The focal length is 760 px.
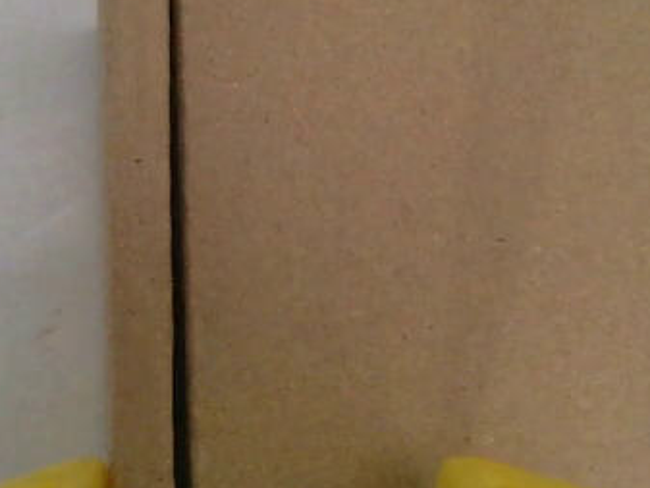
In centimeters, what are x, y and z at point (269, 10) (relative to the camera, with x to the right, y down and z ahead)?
(-0.8, -3.2, 10.4)

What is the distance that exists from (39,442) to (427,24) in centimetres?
9.7

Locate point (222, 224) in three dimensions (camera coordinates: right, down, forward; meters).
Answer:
(-0.014, -0.003, 0.102)

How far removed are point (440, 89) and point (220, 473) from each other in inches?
2.49

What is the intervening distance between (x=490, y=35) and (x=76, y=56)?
7.6 centimetres

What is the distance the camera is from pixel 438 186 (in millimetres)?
114

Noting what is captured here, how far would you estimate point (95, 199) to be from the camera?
13.8cm

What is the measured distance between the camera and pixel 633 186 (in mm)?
127

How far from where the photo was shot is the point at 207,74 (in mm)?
100

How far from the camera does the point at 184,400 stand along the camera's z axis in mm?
101

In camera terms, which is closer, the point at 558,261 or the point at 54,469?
the point at 54,469

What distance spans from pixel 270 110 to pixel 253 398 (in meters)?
0.039

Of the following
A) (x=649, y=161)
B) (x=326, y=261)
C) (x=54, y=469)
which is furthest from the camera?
(x=649, y=161)

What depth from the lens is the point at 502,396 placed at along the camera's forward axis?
11.7cm

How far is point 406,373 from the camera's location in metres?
0.111

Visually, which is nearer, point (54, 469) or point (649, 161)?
point (54, 469)

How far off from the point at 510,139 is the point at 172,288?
0.056 m

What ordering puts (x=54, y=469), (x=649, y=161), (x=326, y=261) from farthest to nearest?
(x=649, y=161)
(x=326, y=261)
(x=54, y=469)

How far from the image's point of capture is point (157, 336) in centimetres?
9.7

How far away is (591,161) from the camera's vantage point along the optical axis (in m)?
0.124

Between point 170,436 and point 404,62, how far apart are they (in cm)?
6.2

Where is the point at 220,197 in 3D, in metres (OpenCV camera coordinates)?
(-0.014, -0.006, 0.102)
